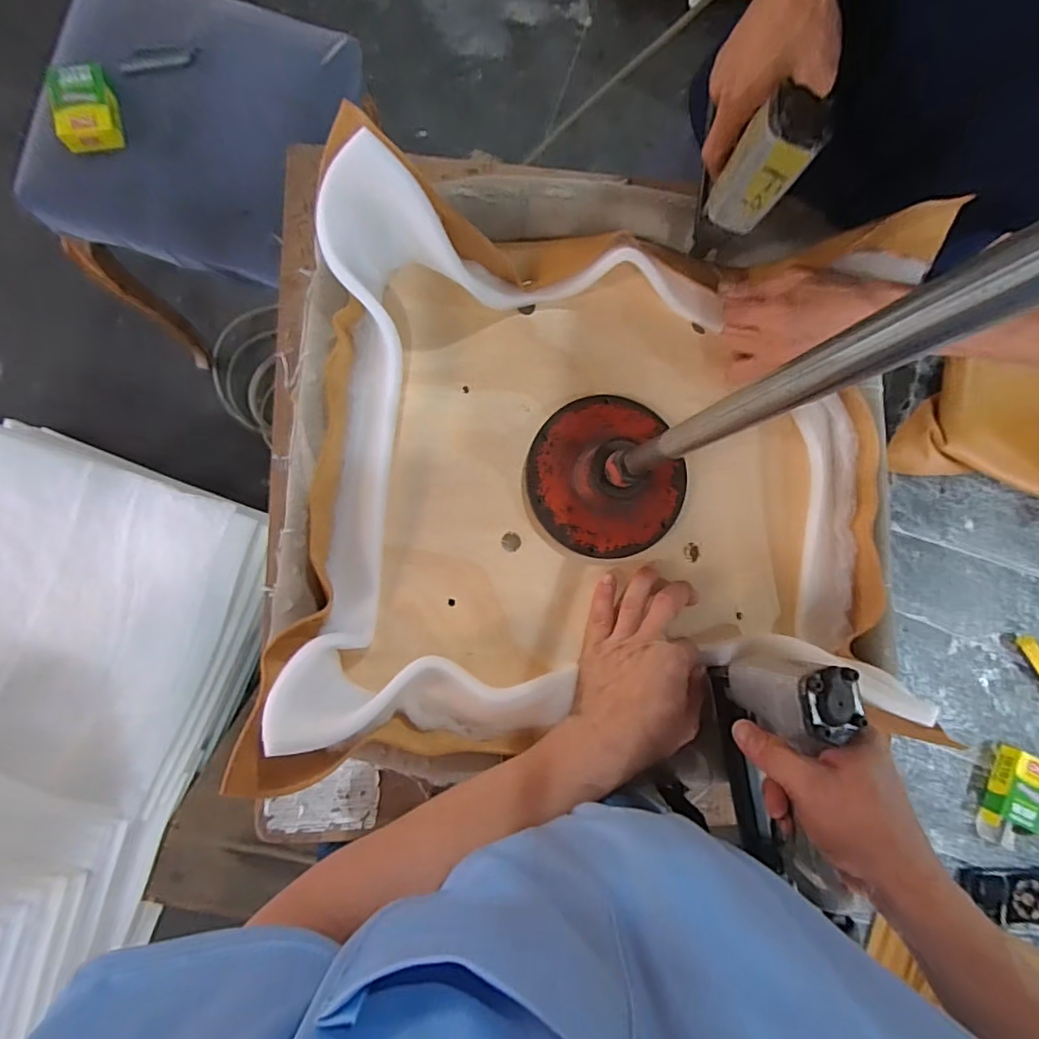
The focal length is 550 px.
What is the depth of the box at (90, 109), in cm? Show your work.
Edges: (76, 64), (92, 154)
True size ≈ 13.5 cm
Size in pixels = √((92 − 76)² + (154 − 64)²) = 91 px
Depth = focal length × true size / size in pixels = 550 × 13.5 / 91 = 81.6 cm
